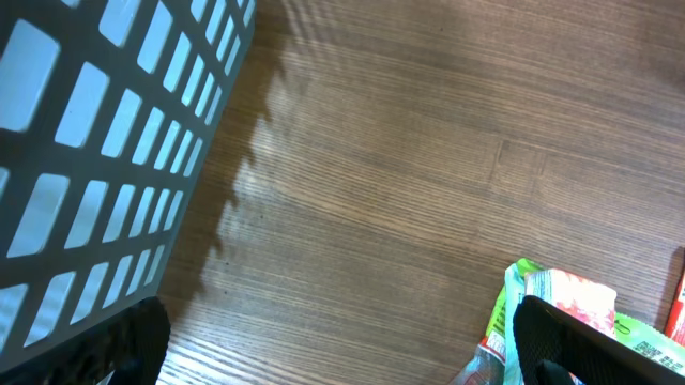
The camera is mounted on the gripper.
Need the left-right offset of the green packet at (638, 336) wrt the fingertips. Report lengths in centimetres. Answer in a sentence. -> For the fingers to line up with the green packet at (638, 336), the hand should shift 21.6 centimetres to the right.
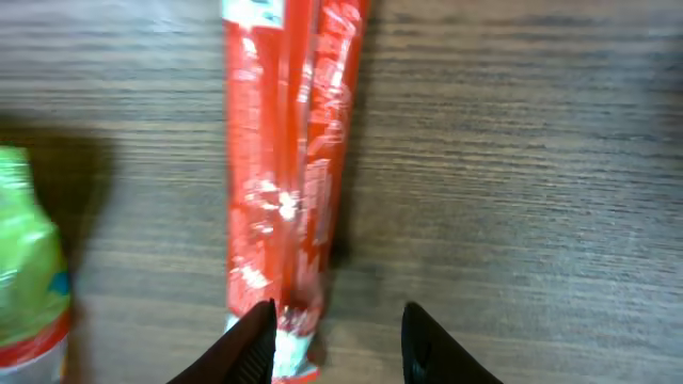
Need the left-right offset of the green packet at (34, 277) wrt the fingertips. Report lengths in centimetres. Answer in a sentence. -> For the fingers to line up with the green packet at (34, 277), the hand should shift 9.5 centimetres to the left.
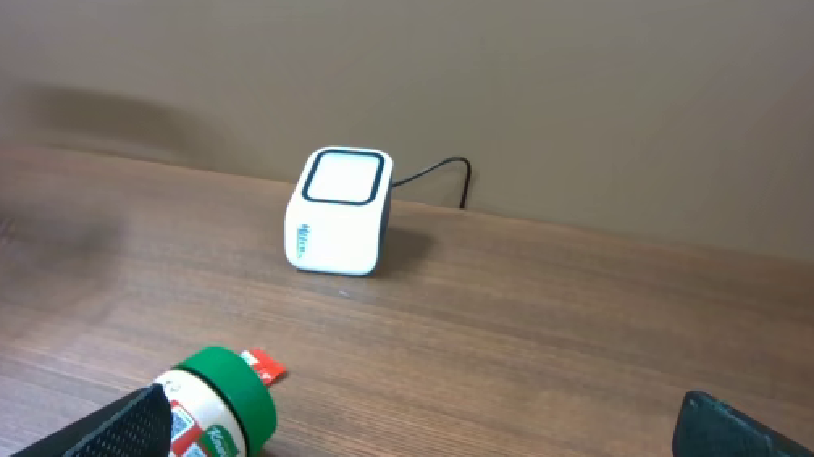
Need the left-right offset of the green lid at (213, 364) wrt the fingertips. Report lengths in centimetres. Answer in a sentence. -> For the fingers to line up with the green lid at (213, 364), the hand should shift 10.6 centimetres to the left.
